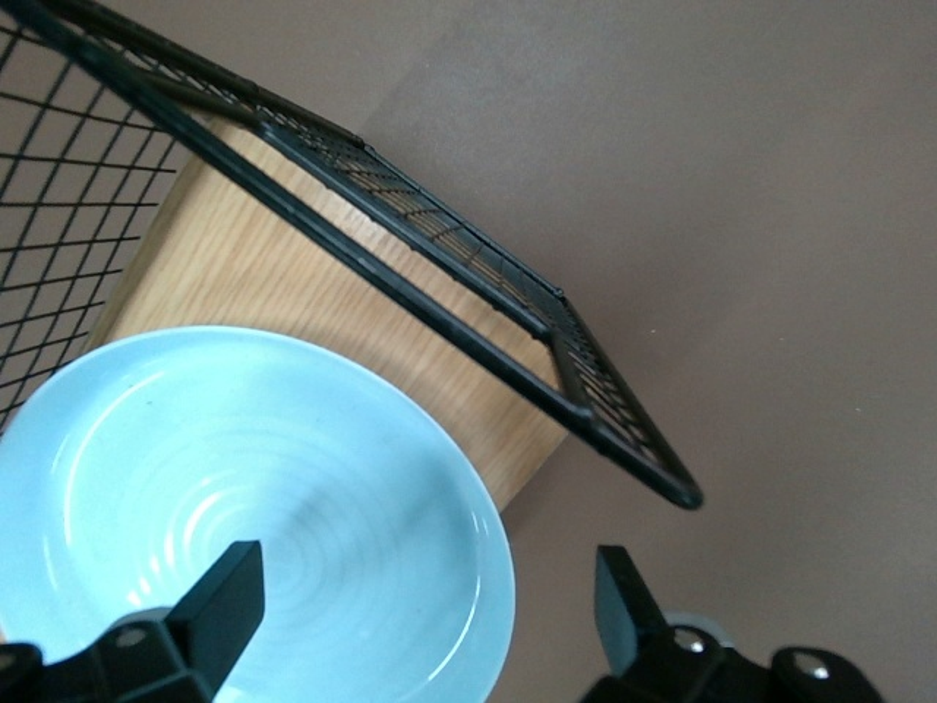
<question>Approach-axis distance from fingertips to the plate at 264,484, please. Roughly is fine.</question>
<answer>3 cm forward.</answer>
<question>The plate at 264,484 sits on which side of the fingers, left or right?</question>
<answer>left</answer>
